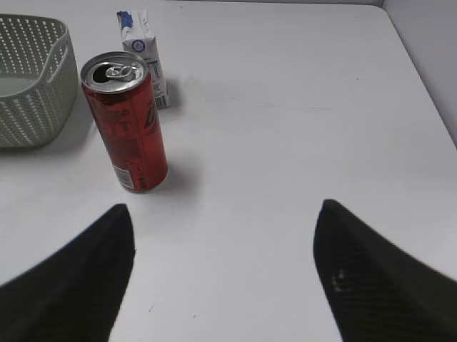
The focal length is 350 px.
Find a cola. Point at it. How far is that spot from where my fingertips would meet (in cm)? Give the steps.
Where the fingertips would meet: at (226, 231), depth ≈ 12.1 cm
Cola: at (126, 123), depth ≈ 28.8 cm
Forward = object depth − fingertip depth = 28.8 − 12.1 = 16.7 cm
Right of the fingertips ≈ -8.3 cm
Down from the fingertips ≈ -5.4 cm
Total distance = √(forward² + right² + down²) = √(16.7² + (-8.3)² + (-5.4)²) = 19.4 cm
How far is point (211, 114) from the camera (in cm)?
45.0
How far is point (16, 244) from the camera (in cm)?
33.5
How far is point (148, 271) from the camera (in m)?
0.319
